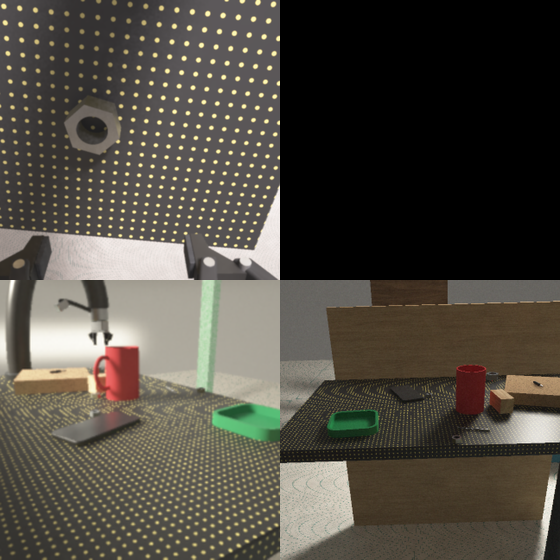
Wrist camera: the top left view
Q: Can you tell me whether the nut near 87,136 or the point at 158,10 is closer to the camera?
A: the point at 158,10
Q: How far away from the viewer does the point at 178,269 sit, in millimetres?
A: 1522 millimetres
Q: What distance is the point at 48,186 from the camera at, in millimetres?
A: 251 millimetres
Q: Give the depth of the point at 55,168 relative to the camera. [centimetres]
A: 24.2 centimetres
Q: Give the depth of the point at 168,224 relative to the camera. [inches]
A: 10.6 inches
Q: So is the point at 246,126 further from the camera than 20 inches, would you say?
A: no
